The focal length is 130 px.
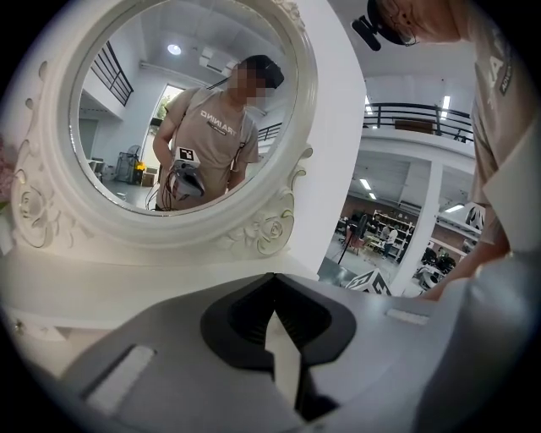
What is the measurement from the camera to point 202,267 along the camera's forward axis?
232mm

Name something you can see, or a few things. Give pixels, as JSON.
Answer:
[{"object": "white oval carved mirror", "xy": [182, 111]}]

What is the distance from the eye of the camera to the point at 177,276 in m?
0.187

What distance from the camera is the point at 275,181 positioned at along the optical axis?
0.867 ft

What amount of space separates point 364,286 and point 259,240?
9.17 inches

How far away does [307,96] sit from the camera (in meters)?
0.239

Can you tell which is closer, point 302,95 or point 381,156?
point 302,95

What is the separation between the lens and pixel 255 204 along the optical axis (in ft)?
0.827

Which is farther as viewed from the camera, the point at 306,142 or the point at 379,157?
the point at 379,157

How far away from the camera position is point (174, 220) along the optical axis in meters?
0.178

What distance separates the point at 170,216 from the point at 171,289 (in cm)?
12.0

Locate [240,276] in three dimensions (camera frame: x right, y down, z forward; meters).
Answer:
(-0.068, 0.135, 0.251)

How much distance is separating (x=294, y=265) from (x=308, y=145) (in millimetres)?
331

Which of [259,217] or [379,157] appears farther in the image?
[379,157]

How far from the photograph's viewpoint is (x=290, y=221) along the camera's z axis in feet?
1.148

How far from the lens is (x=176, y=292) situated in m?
0.154

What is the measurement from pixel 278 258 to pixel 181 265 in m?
0.257

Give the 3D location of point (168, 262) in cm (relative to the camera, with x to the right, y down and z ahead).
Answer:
(-19.4, 9.4, 19.1)
